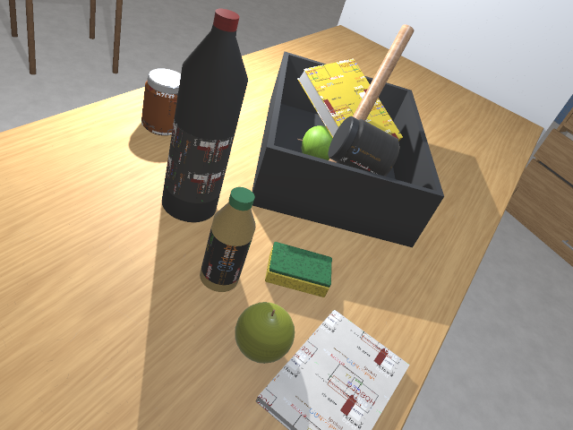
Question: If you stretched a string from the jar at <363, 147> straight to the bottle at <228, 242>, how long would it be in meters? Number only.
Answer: 0.306

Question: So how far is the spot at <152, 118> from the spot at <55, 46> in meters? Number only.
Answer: 2.007

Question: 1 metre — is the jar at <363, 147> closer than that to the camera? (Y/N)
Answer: Y.

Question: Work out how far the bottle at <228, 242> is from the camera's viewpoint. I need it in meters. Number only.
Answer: 0.614

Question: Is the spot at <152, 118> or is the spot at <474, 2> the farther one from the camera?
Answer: spot at <474, 2>

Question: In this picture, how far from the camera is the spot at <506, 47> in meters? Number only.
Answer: 1.467

